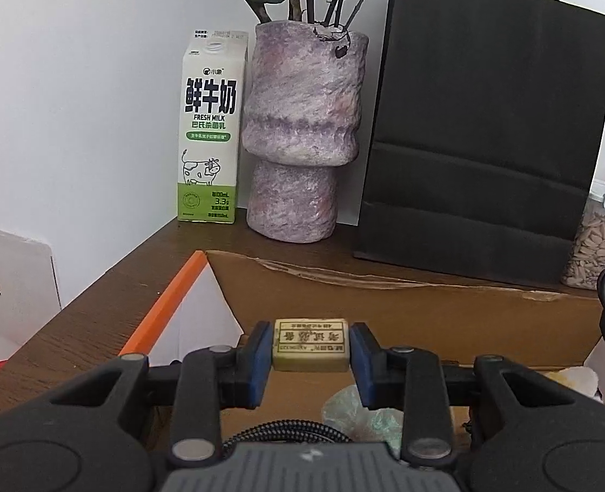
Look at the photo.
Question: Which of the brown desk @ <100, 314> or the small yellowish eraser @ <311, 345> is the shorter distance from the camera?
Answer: The small yellowish eraser

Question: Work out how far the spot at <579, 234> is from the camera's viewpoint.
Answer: 39.6 centimeters

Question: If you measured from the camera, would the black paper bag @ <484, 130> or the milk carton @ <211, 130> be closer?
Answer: The black paper bag

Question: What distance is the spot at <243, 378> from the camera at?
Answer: 9.7 centimeters

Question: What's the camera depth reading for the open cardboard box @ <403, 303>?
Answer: 26.1 centimeters

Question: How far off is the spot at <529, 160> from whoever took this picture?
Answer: 37.0 centimeters

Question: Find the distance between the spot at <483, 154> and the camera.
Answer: 38.2 centimeters

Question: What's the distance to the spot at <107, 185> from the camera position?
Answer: 60.8 centimeters

